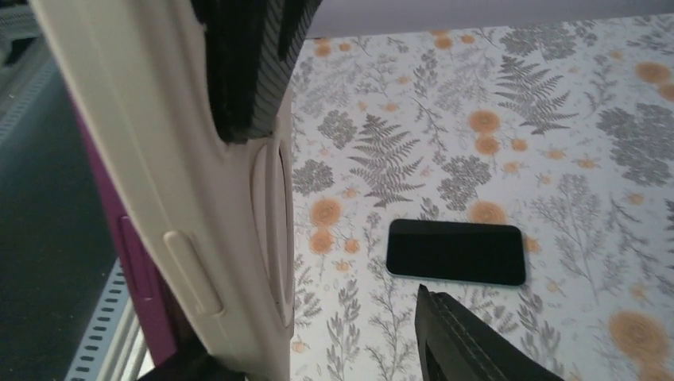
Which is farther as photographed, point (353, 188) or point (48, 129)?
point (48, 129)

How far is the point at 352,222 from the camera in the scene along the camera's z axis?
0.427 meters

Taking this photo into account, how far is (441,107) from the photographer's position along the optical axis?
1.616 ft

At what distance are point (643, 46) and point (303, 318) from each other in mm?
604

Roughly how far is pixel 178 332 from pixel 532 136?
1.585 feet

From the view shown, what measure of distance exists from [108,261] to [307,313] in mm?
285

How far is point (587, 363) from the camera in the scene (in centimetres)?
31.5

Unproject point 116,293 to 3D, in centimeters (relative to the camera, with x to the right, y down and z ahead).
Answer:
(-28.0, 12.6, 42.6)

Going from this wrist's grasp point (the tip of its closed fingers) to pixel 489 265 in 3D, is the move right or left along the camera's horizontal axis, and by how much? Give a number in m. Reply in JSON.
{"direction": "right", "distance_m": 0.159}

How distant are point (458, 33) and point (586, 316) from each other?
1.488ft

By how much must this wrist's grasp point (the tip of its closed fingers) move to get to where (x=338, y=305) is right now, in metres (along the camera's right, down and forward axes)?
(-0.001, 0.090, 0.284)

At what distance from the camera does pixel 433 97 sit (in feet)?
1.657

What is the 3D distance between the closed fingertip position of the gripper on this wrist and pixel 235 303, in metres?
0.044

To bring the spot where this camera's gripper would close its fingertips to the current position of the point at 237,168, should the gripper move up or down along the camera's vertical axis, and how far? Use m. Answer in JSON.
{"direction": "up", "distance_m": 0.038}

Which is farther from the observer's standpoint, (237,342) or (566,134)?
(566,134)

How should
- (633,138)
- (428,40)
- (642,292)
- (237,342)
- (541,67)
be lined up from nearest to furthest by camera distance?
(237,342)
(642,292)
(633,138)
(541,67)
(428,40)

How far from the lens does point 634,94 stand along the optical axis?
450mm

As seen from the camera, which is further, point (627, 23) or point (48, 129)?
point (48, 129)

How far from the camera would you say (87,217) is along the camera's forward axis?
492 mm

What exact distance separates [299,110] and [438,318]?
0.491m

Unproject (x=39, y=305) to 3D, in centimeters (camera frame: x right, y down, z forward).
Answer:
(-38.3, 14.4, 43.3)

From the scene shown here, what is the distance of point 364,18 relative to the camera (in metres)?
0.633

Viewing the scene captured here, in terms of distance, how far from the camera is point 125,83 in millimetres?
37

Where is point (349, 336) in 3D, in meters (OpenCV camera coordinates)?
(0.012, 0.152, 0.362)

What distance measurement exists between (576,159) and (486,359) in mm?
452

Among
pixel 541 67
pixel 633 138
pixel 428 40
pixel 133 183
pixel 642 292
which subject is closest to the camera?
pixel 133 183

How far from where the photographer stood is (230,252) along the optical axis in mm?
54
